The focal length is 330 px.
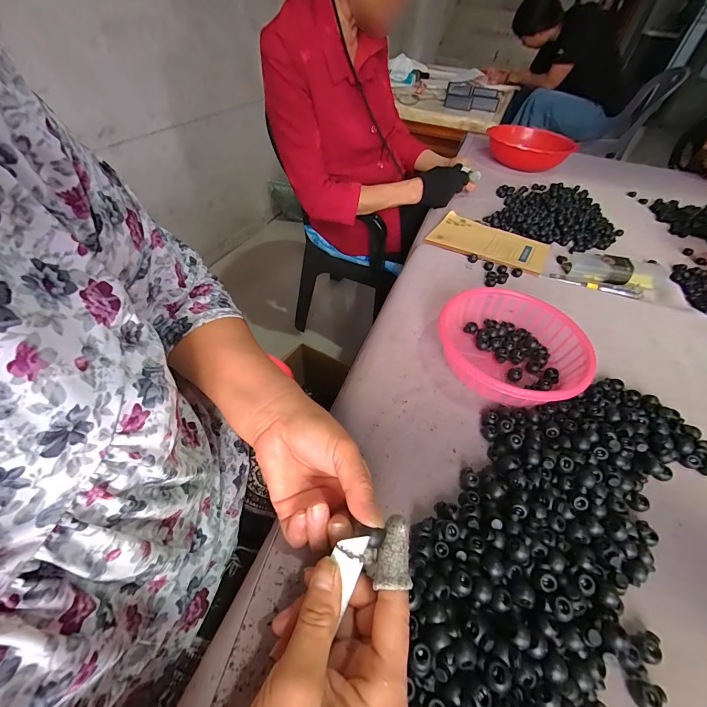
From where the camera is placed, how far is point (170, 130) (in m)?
1.137

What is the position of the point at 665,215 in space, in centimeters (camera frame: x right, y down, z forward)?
(78.7, -34.9, 83.6)

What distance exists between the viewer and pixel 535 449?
12.21 inches

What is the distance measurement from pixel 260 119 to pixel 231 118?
0.111 meters

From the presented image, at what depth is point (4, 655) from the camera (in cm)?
14.7

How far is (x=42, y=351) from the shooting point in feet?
0.541

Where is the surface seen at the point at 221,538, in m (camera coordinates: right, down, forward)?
(-0.134, 0.187, 0.335)

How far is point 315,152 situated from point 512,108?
2065 mm

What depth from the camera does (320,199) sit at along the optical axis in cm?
71.5

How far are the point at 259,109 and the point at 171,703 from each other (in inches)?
62.51

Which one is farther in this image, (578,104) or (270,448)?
(578,104)

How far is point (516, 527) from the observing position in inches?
10.35

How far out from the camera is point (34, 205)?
0.555ft

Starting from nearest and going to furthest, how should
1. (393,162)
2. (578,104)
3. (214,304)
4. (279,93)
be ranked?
1. (214,304)
2. (279,93)
3. (393,162)
4. (578,104)

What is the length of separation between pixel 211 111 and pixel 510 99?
1.910 m

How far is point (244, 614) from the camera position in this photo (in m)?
0.238

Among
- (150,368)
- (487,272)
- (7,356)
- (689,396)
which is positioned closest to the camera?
(7,356)

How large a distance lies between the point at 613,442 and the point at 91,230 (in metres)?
0.451

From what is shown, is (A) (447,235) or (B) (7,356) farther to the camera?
(A) (447,235)

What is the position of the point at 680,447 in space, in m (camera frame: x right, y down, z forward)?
(0.331, 0.095, 0.335)

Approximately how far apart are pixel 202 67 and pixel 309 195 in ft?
2.802

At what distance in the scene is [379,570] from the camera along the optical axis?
0.652 feet

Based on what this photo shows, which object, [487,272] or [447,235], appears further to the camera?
[447,235]
